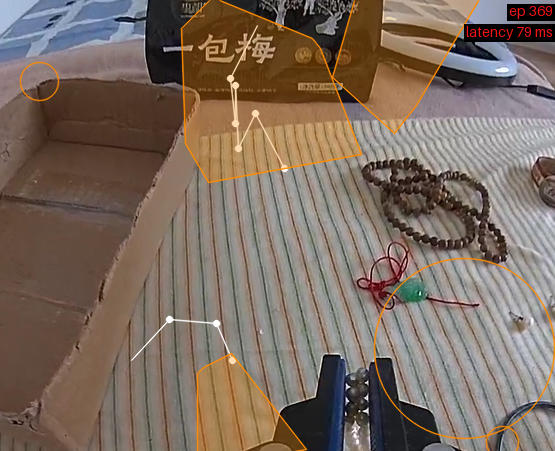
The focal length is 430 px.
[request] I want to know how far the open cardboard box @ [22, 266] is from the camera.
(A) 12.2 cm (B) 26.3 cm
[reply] (B)
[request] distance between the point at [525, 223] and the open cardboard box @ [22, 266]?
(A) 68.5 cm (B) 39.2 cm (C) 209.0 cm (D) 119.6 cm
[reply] (B)
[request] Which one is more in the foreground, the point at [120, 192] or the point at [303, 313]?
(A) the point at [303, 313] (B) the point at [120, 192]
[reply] (A)
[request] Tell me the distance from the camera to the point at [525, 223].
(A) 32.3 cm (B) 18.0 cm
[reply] (A)
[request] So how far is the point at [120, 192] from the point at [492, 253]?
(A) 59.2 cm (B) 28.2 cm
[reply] (B)
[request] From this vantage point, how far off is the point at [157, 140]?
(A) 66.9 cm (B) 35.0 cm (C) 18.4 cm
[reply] (B)
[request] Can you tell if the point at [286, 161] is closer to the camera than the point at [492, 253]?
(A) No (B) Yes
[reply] (A)
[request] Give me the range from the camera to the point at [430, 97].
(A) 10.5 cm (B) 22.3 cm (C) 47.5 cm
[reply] (C)
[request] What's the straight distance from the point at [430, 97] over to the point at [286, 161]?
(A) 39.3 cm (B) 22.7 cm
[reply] (B)
